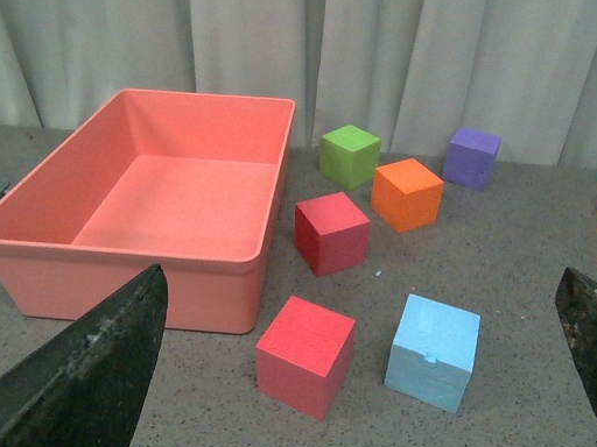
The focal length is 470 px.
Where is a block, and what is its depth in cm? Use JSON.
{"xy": [304, 350], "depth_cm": 34.7}
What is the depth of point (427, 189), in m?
0.549
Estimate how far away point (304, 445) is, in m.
0.346
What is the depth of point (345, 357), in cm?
37.4
